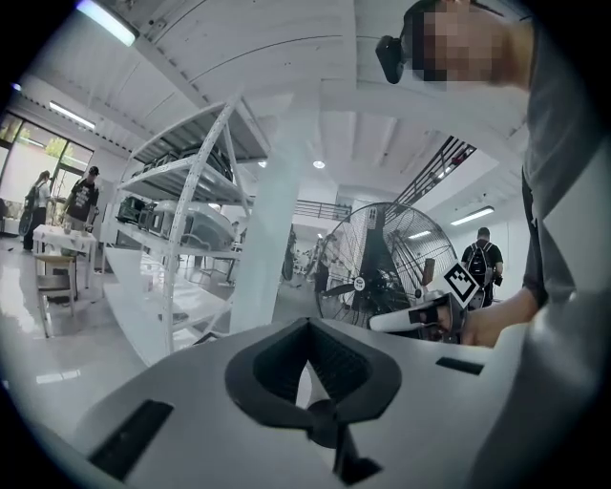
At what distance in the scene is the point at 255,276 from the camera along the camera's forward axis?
0.87 m

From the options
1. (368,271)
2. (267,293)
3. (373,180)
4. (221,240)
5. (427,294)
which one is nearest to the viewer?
(427,294)

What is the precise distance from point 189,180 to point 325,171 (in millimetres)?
6281

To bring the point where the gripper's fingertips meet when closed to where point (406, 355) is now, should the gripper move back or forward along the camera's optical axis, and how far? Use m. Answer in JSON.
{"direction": "back", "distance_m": 0.061}

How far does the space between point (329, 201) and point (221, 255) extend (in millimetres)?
5599

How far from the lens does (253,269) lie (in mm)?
879

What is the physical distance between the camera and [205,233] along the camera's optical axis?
0.68 metres

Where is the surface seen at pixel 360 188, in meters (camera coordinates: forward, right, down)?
(5.948, 2.405, -2.512)

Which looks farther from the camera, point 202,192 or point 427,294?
point 202,192

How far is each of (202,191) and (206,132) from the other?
1.567 ft

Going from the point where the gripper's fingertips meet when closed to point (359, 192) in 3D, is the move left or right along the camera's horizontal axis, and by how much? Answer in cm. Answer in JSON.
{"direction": "right", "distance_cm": 230.8}

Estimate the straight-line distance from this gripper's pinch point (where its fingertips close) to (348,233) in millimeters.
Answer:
732

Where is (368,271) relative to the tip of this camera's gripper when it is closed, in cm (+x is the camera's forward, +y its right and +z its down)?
(50.7, 27.6, 6.8)

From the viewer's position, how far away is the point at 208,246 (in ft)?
2.23

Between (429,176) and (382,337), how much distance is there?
4.59 meters

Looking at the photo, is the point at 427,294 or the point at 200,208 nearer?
the point at 427,294

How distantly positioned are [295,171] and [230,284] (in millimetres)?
2507

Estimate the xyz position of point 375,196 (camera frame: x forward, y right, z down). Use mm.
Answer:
(5755, 3024, -2129)

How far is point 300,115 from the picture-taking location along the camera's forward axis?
982mm

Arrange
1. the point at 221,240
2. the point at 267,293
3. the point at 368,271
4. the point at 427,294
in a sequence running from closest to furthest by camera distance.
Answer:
the point at 427,294 → the point at 368,271 → the point at 221,240 → the point at 267,293

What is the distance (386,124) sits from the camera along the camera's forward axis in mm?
3532

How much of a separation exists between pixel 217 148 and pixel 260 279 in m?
0.90

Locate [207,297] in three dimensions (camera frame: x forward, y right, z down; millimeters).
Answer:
(1018, -817, 436)

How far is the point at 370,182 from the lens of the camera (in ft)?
18.49

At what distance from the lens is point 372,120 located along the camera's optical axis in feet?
11.69

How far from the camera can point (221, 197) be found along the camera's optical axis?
109.5 cm

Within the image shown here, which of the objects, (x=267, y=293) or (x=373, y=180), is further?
(x=373, y=180)
